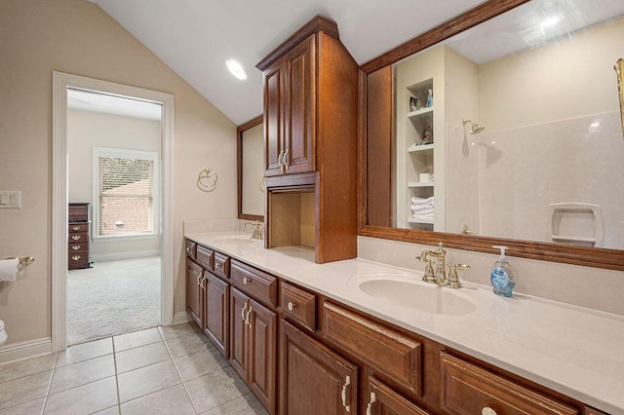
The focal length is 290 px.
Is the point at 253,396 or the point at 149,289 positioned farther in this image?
the point at 149,289

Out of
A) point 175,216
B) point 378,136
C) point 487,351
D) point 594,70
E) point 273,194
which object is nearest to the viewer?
point 487,351

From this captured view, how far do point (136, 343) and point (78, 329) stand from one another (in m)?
0.72

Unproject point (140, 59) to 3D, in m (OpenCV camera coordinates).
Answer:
(-1.56, -1.35, 2.67)

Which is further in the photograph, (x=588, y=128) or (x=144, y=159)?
(x=144, y=159)

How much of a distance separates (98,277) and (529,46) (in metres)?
5.51

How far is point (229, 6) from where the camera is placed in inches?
72.0

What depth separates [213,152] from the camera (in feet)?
9.99

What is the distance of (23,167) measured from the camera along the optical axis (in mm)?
2203

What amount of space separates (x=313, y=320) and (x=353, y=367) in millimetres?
240

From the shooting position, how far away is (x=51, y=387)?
1886 mm

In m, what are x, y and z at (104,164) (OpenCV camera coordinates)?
(-3.85, -0.81, 5.42)

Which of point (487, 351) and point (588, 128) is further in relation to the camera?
point (588, 128)

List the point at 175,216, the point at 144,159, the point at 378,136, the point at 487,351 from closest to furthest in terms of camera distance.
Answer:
the point at 487,351 < the point at 378,136 < the point at 175,216 < the point at 144,159

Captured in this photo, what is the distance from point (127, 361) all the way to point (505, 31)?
10.0 ft

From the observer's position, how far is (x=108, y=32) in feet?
8.25

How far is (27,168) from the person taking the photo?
2.21m

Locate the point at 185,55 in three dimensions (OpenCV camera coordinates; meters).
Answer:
(-1.08, -1.31, 2.50)

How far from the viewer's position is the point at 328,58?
161 cm

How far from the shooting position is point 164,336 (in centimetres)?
260

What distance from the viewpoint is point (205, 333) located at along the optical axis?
2400mm

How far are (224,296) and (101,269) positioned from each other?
4.12 m

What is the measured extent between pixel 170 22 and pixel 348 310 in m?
2.48
